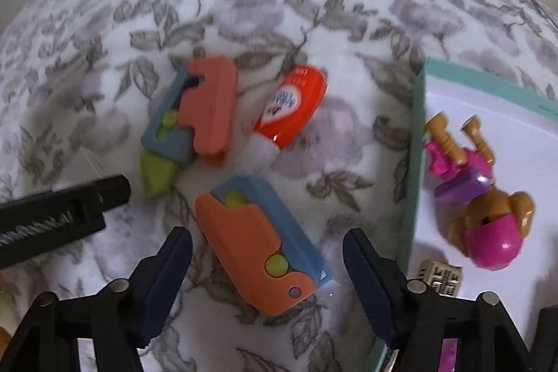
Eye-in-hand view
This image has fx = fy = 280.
[request] Pushing a blind up over this picture from the bottom, which disappears first: the small patterned cube at column 441, row 279 or the orange tube?
[reply] the small patterned cube
[request] Looking from the camera, where would a wedge on the orange tube stop it from drifting sideways into the small patterned cube at column 441, row 279, right or left?
[reply] right
[request] If a vertical line swept across the image from right to left, which would it hit last: the orange tube or the small patterned cube at column 441, row 279?
[reply] the orange tube
